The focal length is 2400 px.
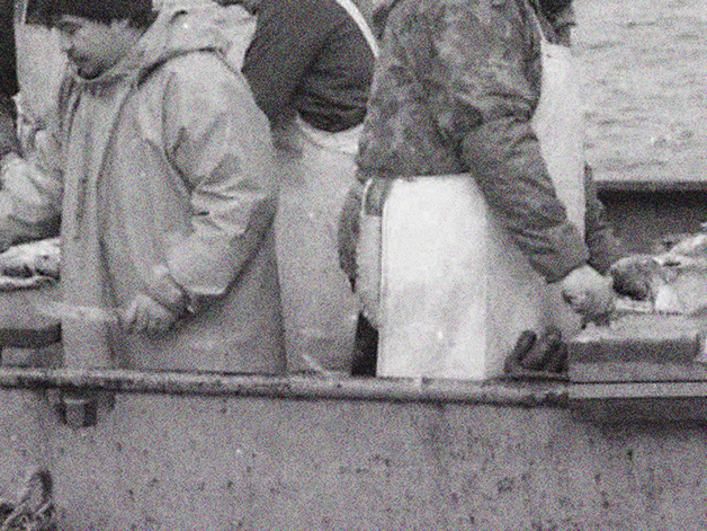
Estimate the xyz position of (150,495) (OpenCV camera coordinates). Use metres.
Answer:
(-0.52, 0.59, 6.23)

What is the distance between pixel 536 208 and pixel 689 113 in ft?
86.9

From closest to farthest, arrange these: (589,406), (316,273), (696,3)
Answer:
1. (589,406)
2. (316,273)
3. (696,3)

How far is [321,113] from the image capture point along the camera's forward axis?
8.03m

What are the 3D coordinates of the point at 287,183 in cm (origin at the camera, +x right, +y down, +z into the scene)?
(-22, -28, 805)

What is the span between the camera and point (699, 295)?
21.8 ft

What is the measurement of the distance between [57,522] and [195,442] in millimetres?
455

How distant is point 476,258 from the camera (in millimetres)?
6138

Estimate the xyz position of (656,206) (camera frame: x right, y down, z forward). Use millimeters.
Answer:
(1240, -239, 9790)

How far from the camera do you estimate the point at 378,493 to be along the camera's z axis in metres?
6.01

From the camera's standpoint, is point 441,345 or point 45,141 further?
point 45,141

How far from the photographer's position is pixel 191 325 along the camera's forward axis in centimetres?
641

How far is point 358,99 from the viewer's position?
806cm

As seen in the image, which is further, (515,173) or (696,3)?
(696,3)

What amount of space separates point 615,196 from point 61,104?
3.58 m

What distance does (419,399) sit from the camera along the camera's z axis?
594cm

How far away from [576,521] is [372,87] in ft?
4.77

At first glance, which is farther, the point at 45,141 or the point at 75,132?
the point at 45,141

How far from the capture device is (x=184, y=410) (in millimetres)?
6157

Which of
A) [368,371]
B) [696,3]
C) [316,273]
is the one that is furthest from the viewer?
[696,3]

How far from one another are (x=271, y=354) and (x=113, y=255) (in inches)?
19.9

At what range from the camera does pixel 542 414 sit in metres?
5.86

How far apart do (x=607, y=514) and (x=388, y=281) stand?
0.85m
